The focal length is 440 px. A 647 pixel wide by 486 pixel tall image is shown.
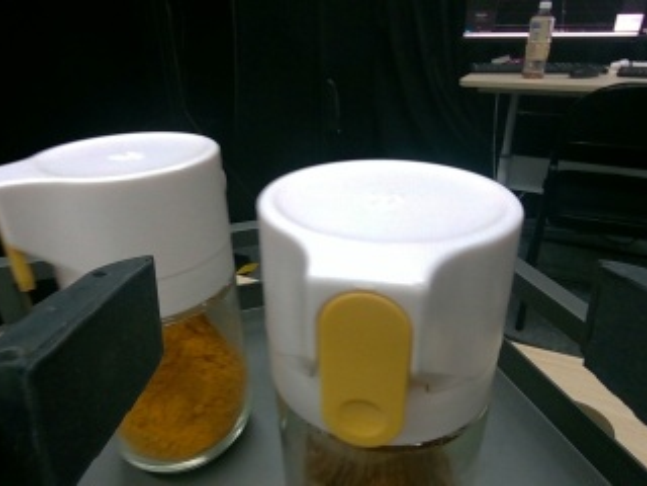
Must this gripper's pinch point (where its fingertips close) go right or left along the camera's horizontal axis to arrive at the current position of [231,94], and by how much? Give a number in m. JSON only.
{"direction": "left", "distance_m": 0.335}

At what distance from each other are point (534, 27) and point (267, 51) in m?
0.927

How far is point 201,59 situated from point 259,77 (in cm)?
23.2

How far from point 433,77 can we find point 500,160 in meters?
0.514

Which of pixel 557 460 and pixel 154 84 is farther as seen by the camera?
pixel 154 84

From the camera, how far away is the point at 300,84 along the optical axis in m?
1.711

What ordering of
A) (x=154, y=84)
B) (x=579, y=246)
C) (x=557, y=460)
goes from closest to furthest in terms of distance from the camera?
(x=557, y=460)
(x=154, y=84)
(x=579, y=246)

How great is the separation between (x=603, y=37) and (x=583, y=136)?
2.406ft

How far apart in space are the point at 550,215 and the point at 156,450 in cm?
137.1

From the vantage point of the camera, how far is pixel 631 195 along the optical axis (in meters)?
1.391

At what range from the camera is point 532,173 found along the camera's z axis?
187.5 centimetres

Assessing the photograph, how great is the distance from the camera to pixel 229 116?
1575 millimetres

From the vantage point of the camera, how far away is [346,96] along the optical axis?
1.942 m

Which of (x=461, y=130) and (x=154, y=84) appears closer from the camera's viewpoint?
(x=154, y=84)

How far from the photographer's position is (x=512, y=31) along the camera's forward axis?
1.726 m

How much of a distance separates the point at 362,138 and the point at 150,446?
2001mm

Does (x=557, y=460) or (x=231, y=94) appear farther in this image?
(x=231, y=94)

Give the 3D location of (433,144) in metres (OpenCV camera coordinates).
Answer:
(0.545, -0.484, 2.160)

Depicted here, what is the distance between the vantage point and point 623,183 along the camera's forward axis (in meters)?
1.485

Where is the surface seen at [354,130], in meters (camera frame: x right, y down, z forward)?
(0.146, -0.519, 2.032)

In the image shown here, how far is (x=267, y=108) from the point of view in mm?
1663

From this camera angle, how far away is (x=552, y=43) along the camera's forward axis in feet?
5.596

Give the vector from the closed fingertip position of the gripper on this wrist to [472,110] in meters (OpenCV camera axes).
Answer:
(0.685, -0.626, 1.928)

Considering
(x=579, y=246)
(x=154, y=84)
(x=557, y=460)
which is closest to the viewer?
(x=557, y=460)

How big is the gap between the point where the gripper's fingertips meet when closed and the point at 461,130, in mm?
2158

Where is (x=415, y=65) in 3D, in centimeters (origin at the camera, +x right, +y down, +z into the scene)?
(43.5, -83.4, 206.0)

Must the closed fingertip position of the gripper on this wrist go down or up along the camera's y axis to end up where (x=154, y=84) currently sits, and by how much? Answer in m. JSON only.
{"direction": "up", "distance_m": 0.497}
